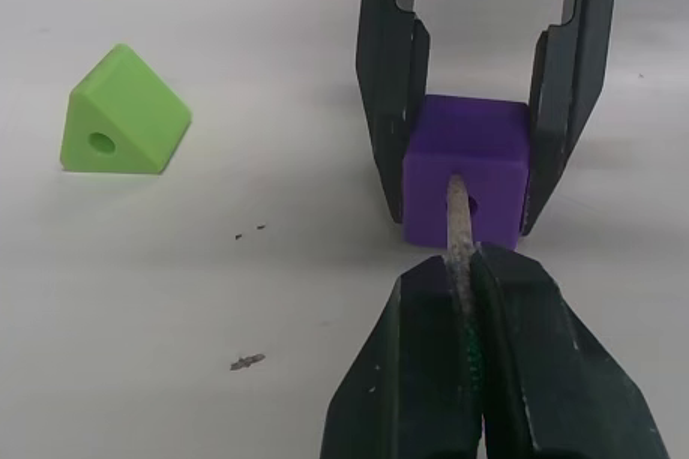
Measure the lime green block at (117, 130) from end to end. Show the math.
Real size ≈ 3.7 cm
Edge pixels: (78, 172), (163, 83)
Apparent size = √((163 − 78)² + (172 − 83)²) = 123 px
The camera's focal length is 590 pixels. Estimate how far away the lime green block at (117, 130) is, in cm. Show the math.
Depth = focal length × real size ÷ apparent size = 590 × 3.7 ÷ 123 = 17.7 cm
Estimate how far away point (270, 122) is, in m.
0.20
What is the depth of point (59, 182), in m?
0.18
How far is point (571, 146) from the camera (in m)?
0.14
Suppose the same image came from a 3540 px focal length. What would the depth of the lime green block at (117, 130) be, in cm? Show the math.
Depth = focal length × real size ÷ apparent size = 3540 × 3.7 ÷ 123 = 106.5 cm
